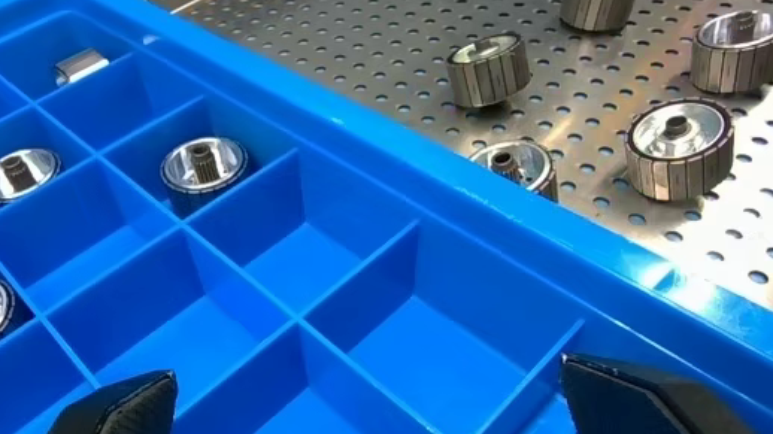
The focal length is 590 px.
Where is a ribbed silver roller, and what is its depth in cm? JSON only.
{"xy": [679, 143], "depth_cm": 24.0}
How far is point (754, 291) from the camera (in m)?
0.217
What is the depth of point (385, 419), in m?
0.156
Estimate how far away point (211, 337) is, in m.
0.205
